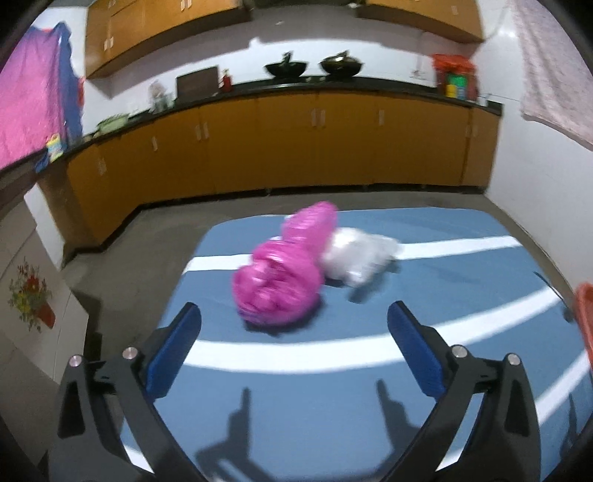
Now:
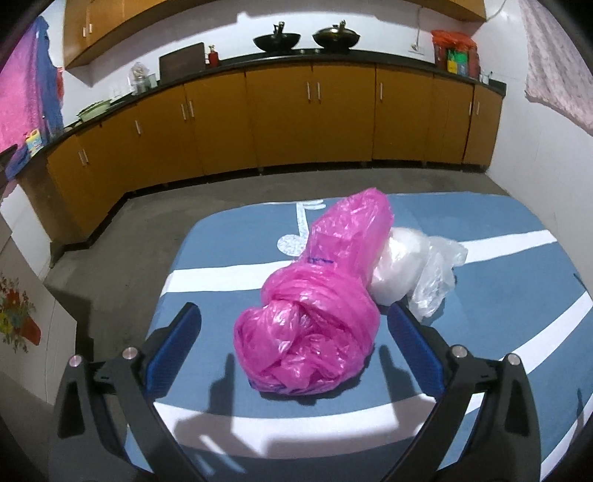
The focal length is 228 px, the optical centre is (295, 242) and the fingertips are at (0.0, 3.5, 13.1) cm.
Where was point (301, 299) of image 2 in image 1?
[269, 257]
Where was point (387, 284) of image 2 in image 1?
[332, 261]
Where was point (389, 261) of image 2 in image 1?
[334, 246]
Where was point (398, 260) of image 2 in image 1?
[341, 247]
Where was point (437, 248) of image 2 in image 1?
[375, 241]
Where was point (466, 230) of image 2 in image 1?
[421, 235]
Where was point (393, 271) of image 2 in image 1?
[337, 253]
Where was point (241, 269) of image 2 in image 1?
[241, 257]
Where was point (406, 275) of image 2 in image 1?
[346, 256]
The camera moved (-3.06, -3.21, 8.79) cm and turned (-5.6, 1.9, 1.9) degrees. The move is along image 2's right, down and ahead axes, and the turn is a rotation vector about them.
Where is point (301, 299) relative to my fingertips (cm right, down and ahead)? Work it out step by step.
Match in image 1: (269, 257)
Lens distortion: small
Corrected for the turn = (269, 257) rotated by (5.6, -1.9, -1.9) degrees = (262, 236)
Disparity in y = 236 - 299 = -63 px
Pixels from centre = 236 - 242 = -6 px
Depth = (focal length * move down - pixels from centre * move ahead) / disparity = (228 * (-3.21) - (-6) * 8.79) / (-63) = (-731.88 - (-52.74)) / (-63) = -679.14 / (-63) = 10.8 cm
Right of the camera = (x - centre x) * depth / focal length = (301 - 295) * 10.8 / 228 = 0.3 cm
Down from the camera = (y - centre y) * depth / focal length = (299 - 242) * 10.8 / 228 = 2.7 cm
From the fingertips = (right, down, depth) - fingertips = (0.3, 2.7, 10.8) - (0.0, 3.5, 13.1) = (0.3, -0.8, -2.3) cm
Between the fingers? maybe
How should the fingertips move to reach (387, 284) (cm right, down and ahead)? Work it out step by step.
Match in image 1: (332, 261)
Lens distortion: too large to triangulate
Depth ≈ 14.1 cm
Right of the camera ≈ 6.1 cm
Down from the camera ≈ 2.8 cm
From the fingertips = (right, down, depth) - fingertips = (6.1, 2.8, 14.1) - (0.0, 3.5, 13.1) = (6.1, -0.7, 1.0) cm
Between the fingers? no
